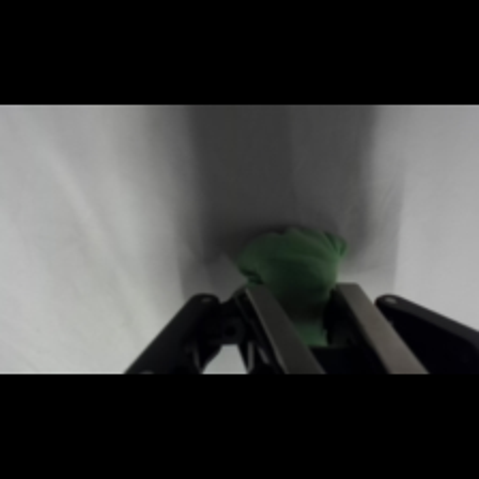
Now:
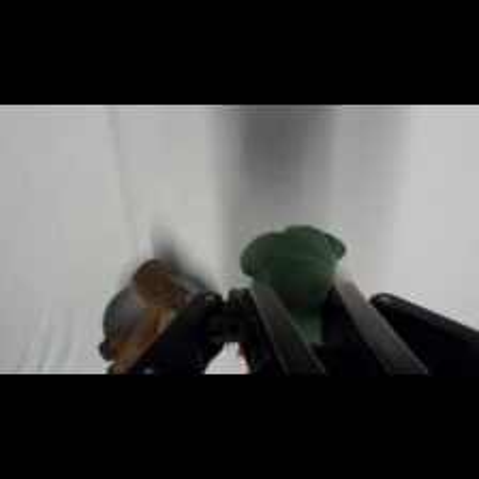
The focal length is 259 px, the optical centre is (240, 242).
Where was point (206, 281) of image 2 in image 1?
out of view
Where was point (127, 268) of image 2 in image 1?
out of view
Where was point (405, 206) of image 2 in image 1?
out of view
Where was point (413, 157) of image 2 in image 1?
out of view
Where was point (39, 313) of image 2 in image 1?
out of view
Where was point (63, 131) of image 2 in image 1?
out of view
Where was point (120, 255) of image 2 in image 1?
out of view
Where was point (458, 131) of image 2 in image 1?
out of view
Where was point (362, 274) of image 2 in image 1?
out of view
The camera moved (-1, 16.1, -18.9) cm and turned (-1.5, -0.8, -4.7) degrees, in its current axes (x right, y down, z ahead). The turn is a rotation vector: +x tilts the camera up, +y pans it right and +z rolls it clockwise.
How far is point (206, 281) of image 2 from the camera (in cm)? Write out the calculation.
Same point in image 1: out of view, so can't triangulate
Depth: about 42.6 cm
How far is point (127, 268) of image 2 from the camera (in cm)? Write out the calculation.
Same point in image 1: out of view, so can't triangulate
Depth: about 42.1 cm
